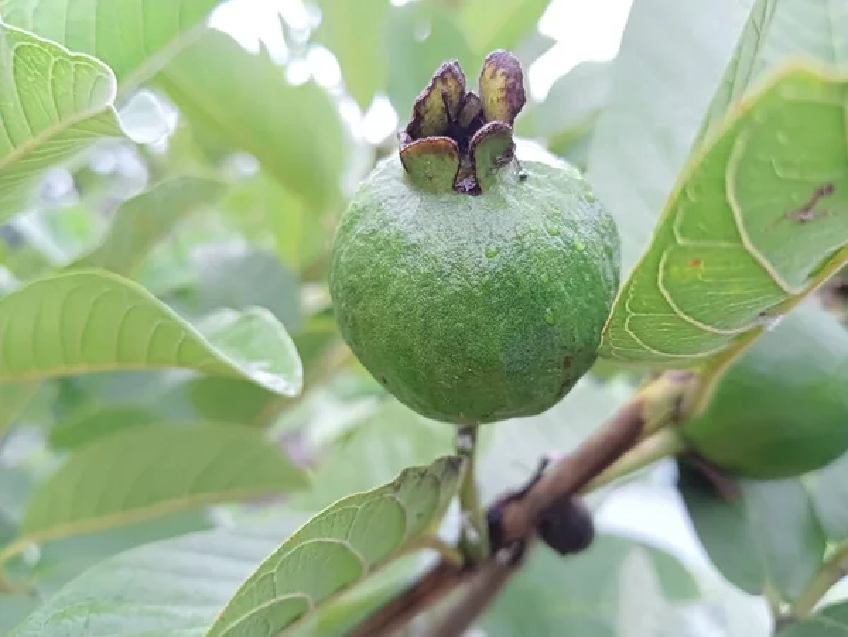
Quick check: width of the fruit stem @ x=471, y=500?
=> 4 millimetres
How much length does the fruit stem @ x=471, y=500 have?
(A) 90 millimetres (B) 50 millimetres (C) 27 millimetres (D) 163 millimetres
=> (C)
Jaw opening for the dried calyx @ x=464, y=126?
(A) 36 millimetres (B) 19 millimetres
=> (B)
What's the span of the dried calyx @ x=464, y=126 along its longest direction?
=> 26 millimetres
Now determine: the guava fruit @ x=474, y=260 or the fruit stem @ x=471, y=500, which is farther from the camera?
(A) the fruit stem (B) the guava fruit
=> (A)
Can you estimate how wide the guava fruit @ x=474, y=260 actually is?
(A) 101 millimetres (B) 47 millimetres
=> (B)
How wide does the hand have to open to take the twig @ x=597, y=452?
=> 7 millimetres
